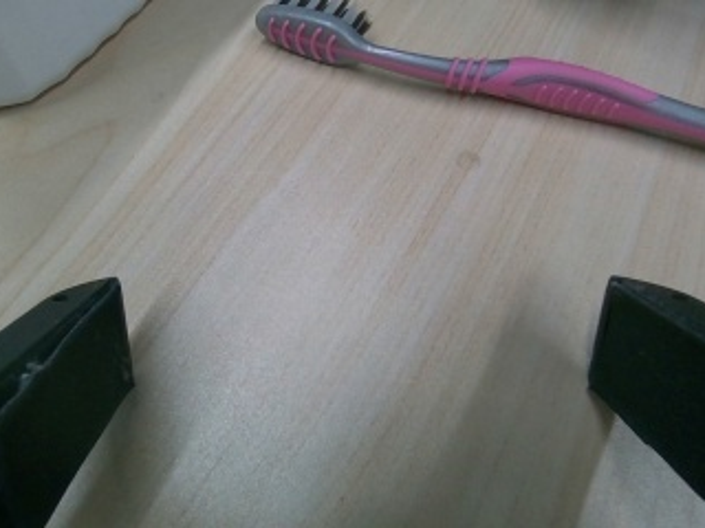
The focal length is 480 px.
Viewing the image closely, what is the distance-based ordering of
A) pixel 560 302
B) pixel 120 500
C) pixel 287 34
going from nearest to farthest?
pixel 120 500 < pixel 560 302 < pixel 287 34

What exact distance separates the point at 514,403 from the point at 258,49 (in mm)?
117

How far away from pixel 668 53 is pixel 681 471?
133 mm

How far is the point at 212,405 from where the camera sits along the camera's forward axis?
93 mm

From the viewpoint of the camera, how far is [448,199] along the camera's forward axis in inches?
4.75

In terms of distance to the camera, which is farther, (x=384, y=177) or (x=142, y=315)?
(x=384, y=177)

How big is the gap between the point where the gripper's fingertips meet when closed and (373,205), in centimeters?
2.3

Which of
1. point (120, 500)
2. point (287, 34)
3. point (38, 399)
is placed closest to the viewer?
point (38, 399)

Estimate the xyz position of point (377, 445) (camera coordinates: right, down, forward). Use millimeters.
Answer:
(5, 35, 93)

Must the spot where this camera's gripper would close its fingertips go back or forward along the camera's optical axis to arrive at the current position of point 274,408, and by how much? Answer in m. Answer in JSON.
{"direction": "back", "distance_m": 0.020}

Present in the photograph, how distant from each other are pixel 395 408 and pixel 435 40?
110mm

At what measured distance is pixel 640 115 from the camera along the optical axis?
12.6cm

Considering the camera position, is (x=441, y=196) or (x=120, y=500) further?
(x=441, y=196)

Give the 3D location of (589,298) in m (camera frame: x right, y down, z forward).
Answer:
(0.053, 0.008, 0.111)

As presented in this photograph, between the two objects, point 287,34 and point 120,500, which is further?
point 287,34

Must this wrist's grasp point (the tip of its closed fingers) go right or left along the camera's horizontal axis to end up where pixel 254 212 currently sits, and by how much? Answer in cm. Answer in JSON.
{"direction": "left", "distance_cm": 2.4}

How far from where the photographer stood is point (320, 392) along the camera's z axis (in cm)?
9.6

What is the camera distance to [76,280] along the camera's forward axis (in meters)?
0.102

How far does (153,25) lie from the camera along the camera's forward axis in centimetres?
14.1

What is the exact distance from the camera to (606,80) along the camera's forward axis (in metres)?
0.125

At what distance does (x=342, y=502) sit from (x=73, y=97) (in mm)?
123

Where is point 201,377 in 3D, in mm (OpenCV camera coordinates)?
(-31, 23, 95)

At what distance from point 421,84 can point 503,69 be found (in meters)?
0.022

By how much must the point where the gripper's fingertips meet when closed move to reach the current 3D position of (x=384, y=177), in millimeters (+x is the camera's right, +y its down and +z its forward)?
(8, -30, 8)

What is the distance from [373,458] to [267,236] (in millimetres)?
54

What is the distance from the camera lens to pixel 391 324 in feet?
0.342

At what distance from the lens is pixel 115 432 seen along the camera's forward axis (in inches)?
3.49
